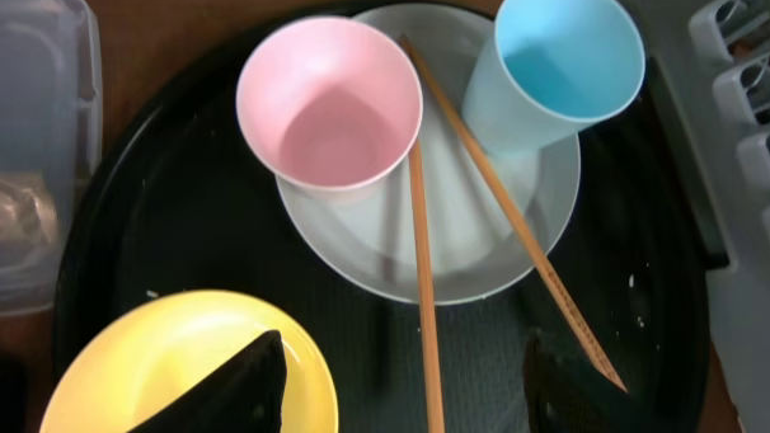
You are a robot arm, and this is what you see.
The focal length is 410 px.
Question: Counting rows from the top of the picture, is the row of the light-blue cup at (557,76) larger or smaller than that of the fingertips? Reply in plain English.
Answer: The row number is smaller for the light-blue cup at (557,76).

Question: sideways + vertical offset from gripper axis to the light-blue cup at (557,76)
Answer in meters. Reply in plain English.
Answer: To line the gripper up with the light-blue cup at (557,76) in its own frame, it should move 0.086 m right and 0.035 m up.

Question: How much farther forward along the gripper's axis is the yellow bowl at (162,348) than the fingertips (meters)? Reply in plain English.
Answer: The along-axis distance from the fingertips to the yellow bowl at (162,348) works out to 0.081 m.

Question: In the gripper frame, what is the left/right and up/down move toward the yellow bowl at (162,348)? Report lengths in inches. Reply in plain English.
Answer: In the tool frame, pointing the fingers straight at the yellow bowl at (162,348) calls for a shift of 4.8 in left and 3.2 in down.

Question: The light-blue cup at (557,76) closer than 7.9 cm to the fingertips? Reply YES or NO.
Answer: NO.

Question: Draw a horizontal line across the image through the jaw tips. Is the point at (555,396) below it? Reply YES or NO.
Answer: YES.

